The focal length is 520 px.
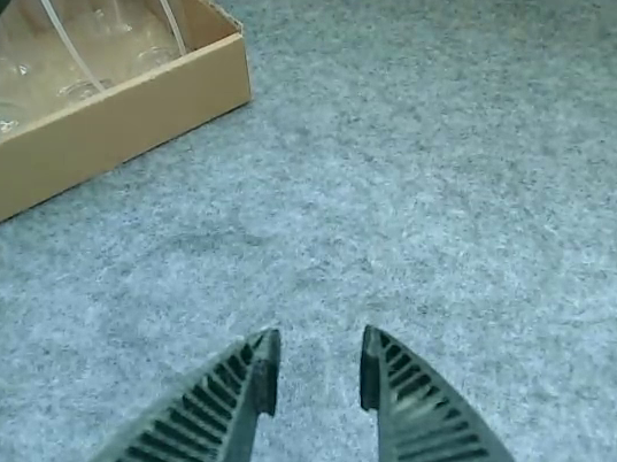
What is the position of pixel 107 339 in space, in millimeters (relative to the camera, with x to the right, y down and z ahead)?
(-80, 43, 208)

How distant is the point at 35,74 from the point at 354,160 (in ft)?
0.655

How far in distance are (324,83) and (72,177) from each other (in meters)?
0.144

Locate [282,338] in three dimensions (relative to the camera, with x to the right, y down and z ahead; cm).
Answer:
(-1.0, 4.3, 20.5)

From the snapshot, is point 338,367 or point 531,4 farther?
point 531,4

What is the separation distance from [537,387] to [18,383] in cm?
19.4

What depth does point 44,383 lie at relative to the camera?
19.8cm

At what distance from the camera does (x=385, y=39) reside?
1.064ft

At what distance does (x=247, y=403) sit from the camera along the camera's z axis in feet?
0.362

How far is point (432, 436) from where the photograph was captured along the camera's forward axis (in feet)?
0.294

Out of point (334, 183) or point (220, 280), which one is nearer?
point (220, 280)

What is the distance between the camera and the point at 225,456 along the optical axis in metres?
0.091

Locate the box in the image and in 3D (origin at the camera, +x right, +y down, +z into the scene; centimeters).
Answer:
[113, 118], at (-9.0, -5.2, 24.5)

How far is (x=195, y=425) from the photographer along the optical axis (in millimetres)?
97

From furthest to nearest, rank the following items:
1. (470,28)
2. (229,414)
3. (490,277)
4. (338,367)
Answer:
(470,28) → (490,277) → (338,367) → (229,414)

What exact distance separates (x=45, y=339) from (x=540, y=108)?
0.866ft

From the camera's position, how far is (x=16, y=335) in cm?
21.1

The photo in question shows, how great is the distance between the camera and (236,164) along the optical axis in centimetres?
26.4
